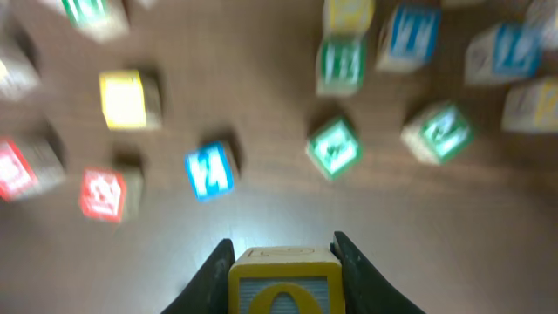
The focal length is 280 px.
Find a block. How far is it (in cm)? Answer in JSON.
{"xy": [285, 280], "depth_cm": 7.3}
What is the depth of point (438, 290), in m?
0.235
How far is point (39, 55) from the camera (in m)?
0.234
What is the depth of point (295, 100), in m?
0.231
